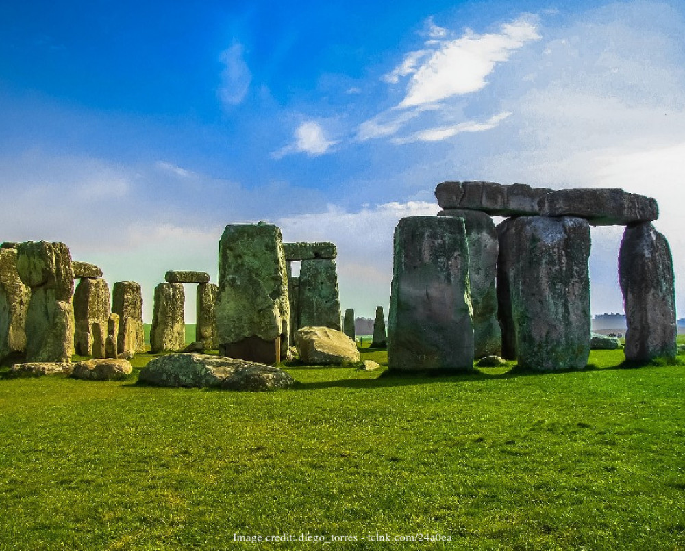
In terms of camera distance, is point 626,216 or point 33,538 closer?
point 33,538

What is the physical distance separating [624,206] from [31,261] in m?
11.1

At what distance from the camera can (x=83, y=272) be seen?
59.8ft

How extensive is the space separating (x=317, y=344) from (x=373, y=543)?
383 inches

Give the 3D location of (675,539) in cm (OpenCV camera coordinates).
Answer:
(181, 144, 327)

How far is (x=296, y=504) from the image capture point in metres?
3.80

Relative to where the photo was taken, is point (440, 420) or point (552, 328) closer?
point (440, 420)

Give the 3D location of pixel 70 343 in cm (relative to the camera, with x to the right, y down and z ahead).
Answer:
(-522, 130, 1155)

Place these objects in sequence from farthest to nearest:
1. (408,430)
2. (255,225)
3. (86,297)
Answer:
1. (86,297)
2. (255,225)
3. (408,430)

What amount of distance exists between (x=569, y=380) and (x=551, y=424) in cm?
309

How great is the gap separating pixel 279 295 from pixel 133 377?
134 inches

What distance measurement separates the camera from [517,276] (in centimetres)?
1018

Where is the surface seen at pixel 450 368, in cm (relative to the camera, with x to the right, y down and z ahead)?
(171, 148, 954)

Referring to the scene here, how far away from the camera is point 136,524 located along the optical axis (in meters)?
3.59

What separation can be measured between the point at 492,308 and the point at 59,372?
9467 mm

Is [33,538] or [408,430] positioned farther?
[408,430]

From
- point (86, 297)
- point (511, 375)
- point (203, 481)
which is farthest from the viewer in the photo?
point (86, 297)

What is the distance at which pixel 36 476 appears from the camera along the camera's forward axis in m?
4.43

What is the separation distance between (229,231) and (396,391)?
5.78 metres

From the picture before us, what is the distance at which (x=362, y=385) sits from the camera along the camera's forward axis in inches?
332

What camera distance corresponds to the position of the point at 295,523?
3.55 meters

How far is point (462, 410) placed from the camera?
21.1 ft

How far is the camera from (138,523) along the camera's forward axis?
3598mm
